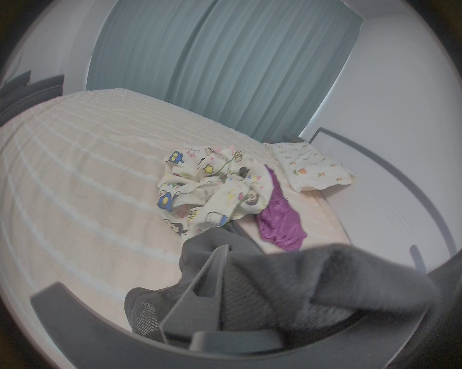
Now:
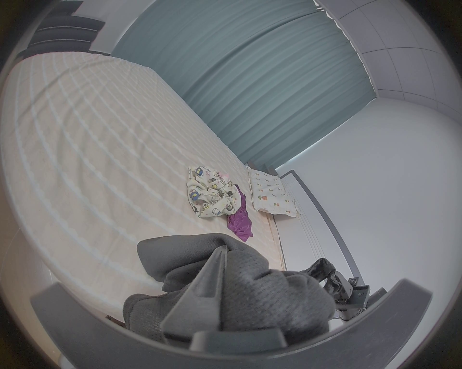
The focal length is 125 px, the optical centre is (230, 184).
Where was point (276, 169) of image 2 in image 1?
[300, 135]
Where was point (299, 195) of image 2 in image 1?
[344, 153]
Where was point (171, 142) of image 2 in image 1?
[136, 137]
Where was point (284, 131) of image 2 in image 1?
[290, 87]
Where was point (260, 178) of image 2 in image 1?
[286, 150]
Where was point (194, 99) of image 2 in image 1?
[178, 96]
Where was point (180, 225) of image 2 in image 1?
[140, 277]
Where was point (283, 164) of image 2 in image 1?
[306, 127]
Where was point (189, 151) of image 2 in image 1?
[169, 140]
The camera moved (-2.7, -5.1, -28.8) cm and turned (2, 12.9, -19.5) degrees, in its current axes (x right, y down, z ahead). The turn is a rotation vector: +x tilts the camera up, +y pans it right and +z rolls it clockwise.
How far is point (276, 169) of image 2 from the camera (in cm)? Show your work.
Match in image 1: (300, 135)
Lens distortion: too large to triangulate
Estimated depth ≈ 180.1 cm
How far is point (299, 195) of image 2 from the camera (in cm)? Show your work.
Match in image 1: (344, 153)
Lens distortion: too large to triangulate
Estimated depth ≈ 113.8 cm
